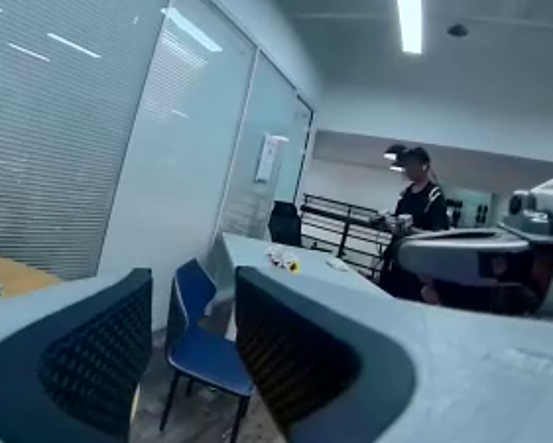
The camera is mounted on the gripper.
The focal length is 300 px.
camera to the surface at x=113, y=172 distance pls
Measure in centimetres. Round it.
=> 138 centimetres
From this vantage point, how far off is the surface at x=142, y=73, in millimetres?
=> 1318 millimetres
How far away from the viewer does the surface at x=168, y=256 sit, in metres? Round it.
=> 2.07 metres
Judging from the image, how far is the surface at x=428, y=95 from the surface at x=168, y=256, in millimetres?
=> 4047 millimetres
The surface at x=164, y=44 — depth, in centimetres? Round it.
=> 137 centimetres
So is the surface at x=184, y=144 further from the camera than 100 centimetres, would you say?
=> yes
